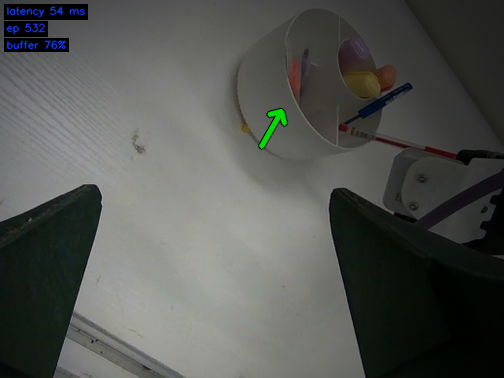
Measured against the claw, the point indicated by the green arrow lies right.
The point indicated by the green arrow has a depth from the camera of 350 mm.
